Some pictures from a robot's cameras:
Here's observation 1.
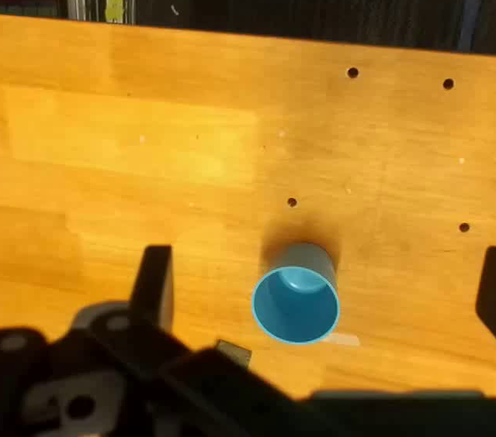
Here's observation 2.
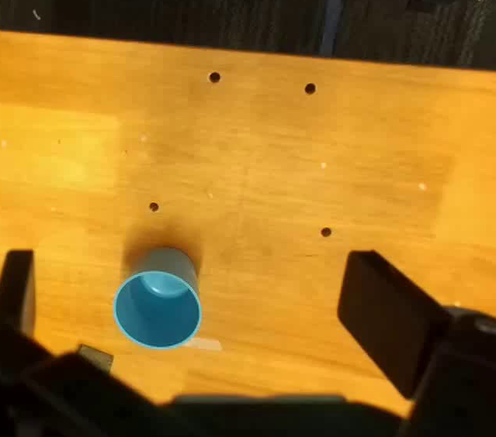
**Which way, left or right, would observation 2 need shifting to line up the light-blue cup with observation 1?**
Right.

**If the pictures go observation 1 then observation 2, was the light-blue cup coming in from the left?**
No.

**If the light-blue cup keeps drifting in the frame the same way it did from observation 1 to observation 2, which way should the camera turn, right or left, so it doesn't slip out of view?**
Left.

